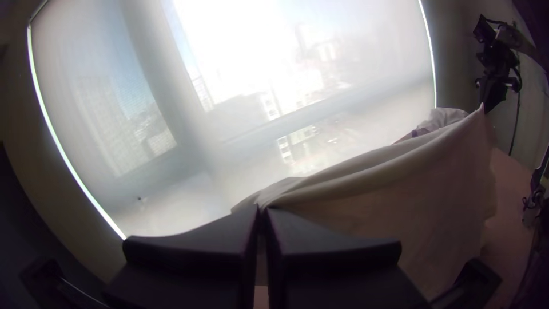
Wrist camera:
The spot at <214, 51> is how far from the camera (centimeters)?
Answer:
53.4 centimeters
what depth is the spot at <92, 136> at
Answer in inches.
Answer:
20.7 inches
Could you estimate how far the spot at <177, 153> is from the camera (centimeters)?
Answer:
63.8 centimeters
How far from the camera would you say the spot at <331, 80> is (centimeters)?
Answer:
65.7 centimeters
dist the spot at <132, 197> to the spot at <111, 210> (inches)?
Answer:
6.1 inches
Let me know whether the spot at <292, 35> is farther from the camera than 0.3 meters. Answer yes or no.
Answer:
yes
